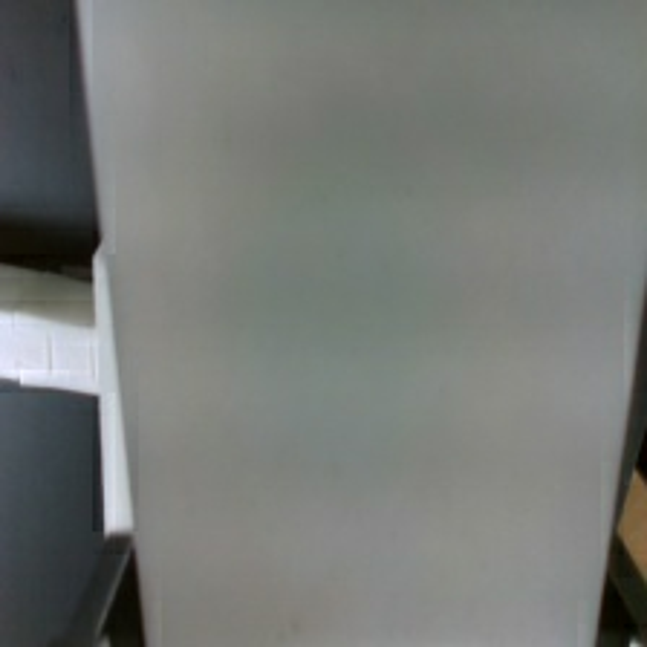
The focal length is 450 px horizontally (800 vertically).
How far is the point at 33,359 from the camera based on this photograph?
0.749 ft

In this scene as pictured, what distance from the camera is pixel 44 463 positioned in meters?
0.267

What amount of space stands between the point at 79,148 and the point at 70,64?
23 mm

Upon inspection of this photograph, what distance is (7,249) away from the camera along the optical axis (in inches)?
9.34

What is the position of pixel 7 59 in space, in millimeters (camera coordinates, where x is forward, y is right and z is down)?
(217, -153, -69)

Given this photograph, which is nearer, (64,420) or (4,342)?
(4,342)

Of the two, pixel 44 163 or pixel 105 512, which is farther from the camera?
pixel 105 512

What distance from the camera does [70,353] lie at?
22.9 cm

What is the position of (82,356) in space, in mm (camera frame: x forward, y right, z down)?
(230, -123, 11)

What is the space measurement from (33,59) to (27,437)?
4.76 inches

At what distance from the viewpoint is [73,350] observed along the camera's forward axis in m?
0.228

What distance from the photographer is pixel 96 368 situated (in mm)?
233

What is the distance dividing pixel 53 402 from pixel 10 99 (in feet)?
0.309

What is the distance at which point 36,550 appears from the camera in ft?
0.920

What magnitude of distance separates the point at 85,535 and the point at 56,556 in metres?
0.021

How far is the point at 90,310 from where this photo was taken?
234 millimetres

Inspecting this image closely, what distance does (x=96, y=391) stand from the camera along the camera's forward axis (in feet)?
0.779

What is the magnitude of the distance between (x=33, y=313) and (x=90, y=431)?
55 mm

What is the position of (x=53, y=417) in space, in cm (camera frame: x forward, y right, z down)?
(26.0, -15.6, 3.2)

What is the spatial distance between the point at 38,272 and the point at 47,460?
0.068 m
